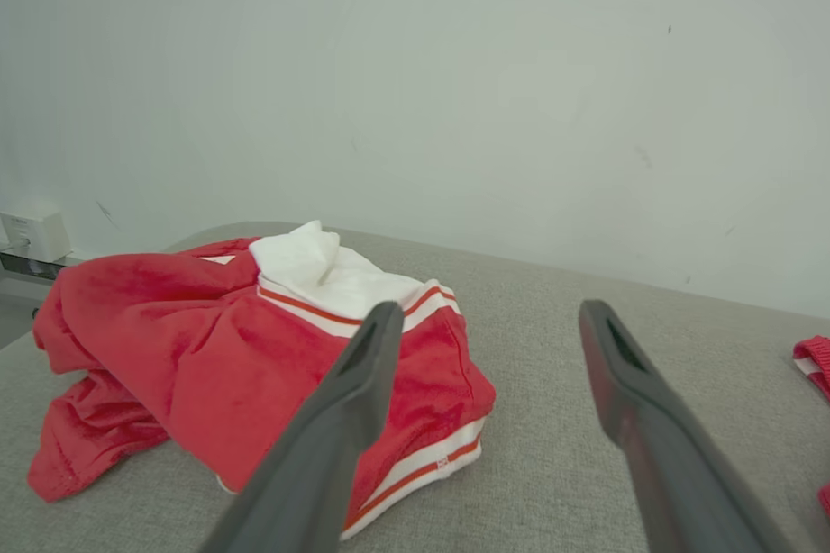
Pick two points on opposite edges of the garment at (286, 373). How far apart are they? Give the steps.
True size ≈ 21.1 cm
Endpoints: (37, 343), (493, 399)
Apparent size = √((493 - 37)² + (399 - 343)²) = 459 px
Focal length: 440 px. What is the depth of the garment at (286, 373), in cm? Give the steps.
Depth = focal length · true size / apparent size = 440 · 21.1 / 459 = 20.2 cm
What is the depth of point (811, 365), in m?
0.32
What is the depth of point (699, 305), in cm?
41.9
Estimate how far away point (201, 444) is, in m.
0.16
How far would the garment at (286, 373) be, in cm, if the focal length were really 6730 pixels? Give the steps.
Depth = focal length · true size / apparent size = 6730 · 21.1 / 459 = 309.4 cm
